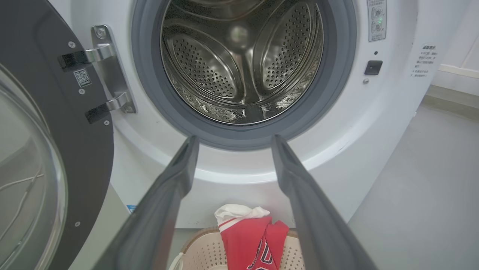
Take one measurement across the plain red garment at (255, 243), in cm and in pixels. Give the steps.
True size ≈ 13.2 cm
Edges: (223, 243), (284, 243)
Size in the image = 284 − 223 = 61 px
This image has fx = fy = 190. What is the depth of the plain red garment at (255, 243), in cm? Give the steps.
Distance = focal length × true size ÷ size in the image = 190 × 13.2 ÷ 61 = 41.1 cm
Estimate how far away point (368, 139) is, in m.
0.34
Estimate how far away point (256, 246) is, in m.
0.39
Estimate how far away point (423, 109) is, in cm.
113.2
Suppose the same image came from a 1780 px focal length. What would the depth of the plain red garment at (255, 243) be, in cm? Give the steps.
Distance = focal length × true size ÷ size in the image = 1780 × 13.2 ÷ 61 = 385.2 cm
